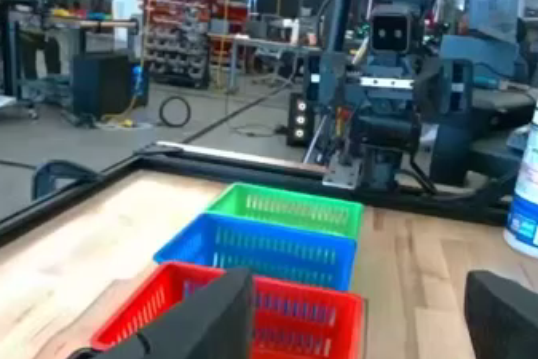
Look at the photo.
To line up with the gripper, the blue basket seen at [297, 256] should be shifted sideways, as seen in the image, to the right.
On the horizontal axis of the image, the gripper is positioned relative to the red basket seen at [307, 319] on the right.
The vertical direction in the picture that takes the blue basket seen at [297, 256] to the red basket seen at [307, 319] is down.
